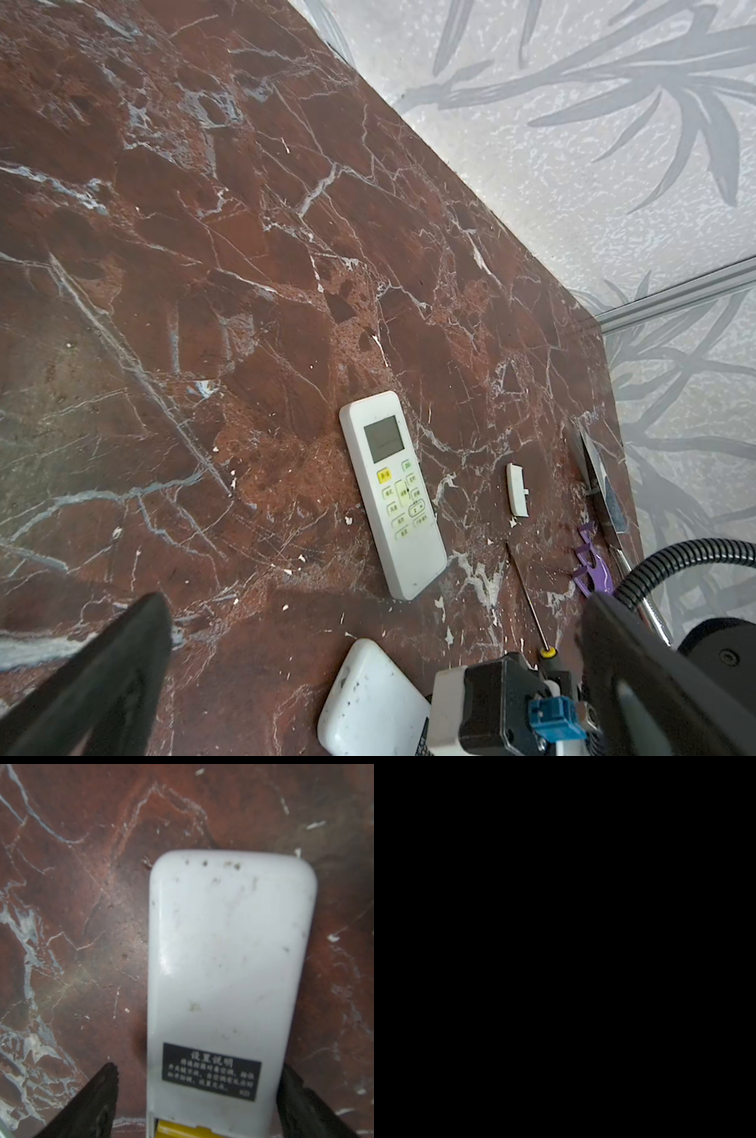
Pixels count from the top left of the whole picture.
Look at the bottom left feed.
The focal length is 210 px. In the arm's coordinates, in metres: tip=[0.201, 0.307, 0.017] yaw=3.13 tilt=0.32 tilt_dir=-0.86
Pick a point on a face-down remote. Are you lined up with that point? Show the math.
Face-down remote: pixel (228, 958)
Where the gripper would land: (190, 1073)
Gap right in the picture ≈ 0.015 m
Gap up in the picture ≈ 0.053 m
Picture right, in the arm's axes = (cos(yaw), sin(yaw)) = (cos(3.13), sin(3.13)) = (-1.000, 0.012)
Picture up, in the arm's axes = (-sin(yaw), cos(yaw)) = (-0.012, -1.000)
Move = gap right · picture right + gap up · picture up = 0.015 · (-1.000, 0.012) + 0.053 · (-0.012, -1.000) = (-0.016, -0.053) m
New position = tip + move = (0.201, 0.307) + (-0.016, -0.053) = (0.185, 0.254) m
Distance to move = √((-0.016)² + (-0.053)²) = 0.055 m
Lined up (within 0.02 m)? 0.055 ≥ 0.02, so no
